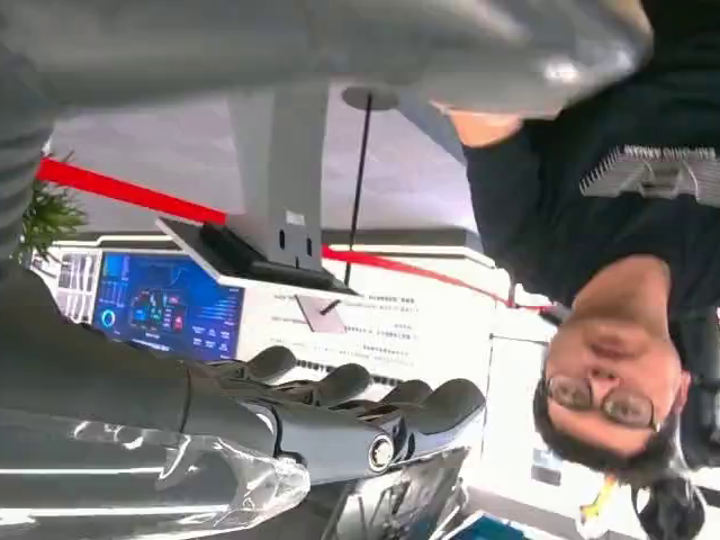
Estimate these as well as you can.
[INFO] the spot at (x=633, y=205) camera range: 73.3 cm
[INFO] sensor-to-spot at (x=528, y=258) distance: 76.7 cm
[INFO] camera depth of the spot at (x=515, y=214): 73.0 cm
